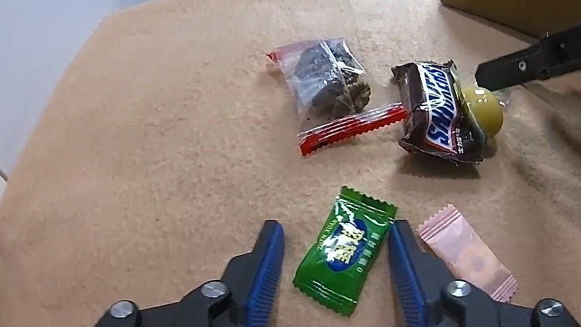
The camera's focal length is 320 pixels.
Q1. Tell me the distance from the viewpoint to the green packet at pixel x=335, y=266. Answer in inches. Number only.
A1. 4.3

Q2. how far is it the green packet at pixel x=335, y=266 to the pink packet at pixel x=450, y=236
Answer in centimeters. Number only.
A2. 4.8

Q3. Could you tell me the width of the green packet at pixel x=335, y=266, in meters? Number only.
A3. 0.023

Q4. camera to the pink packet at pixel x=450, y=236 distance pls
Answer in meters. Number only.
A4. 0.120

